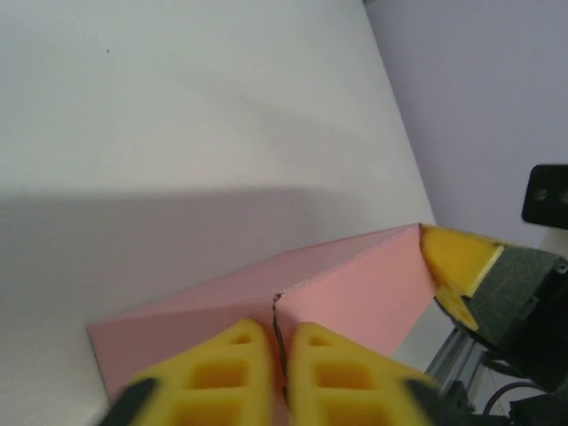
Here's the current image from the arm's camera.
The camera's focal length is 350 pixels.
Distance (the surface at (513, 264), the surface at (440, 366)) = 0.319 m.
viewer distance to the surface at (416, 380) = 0.064 m.
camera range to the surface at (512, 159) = 0.614 m.
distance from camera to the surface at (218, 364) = 0.071 m.
